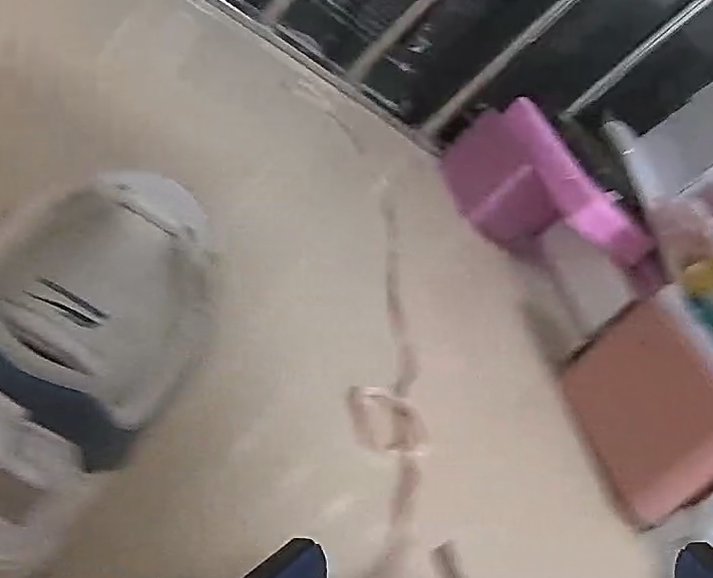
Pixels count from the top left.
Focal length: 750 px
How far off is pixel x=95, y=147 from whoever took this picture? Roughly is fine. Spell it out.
Forty-five centimetres.
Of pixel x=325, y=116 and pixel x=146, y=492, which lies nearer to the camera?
Pixel x=146, y=492.
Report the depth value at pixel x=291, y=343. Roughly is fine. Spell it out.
Forty-five centimetres.
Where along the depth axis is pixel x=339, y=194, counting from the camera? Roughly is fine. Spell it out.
Sixty-five centimetres.
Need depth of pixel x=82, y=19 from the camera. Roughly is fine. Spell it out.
Fifty-five centimetres.
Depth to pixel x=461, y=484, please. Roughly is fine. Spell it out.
Forty-six centimetres.
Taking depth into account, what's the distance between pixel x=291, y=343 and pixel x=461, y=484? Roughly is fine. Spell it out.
Fourteen centimetres.
